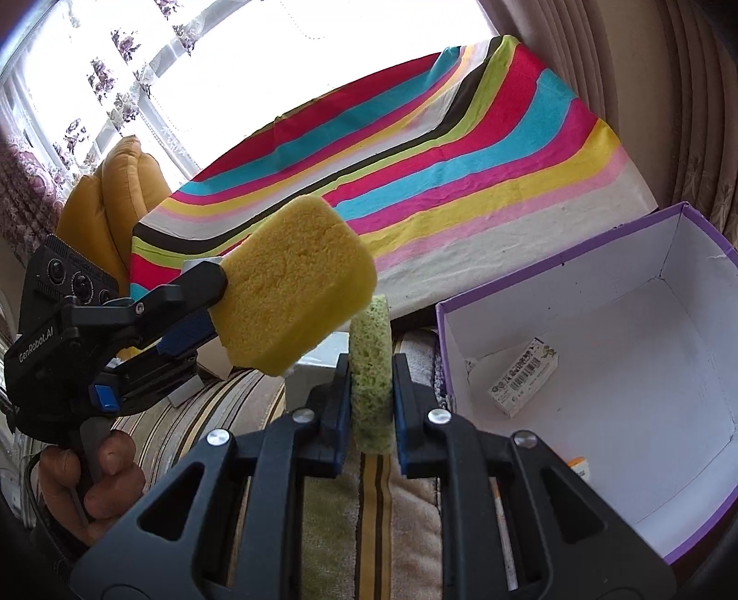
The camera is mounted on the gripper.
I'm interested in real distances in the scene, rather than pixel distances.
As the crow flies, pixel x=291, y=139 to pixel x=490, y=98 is 19.2 in.
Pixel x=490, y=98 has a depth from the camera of 14.0 in.
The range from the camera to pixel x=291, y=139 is 24.8 in.
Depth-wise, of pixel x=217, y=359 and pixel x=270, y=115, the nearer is pixel x=217, y=359.
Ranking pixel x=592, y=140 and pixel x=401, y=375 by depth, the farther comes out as pixel x=592, y=140.
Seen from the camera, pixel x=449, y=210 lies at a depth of 11.4 in.
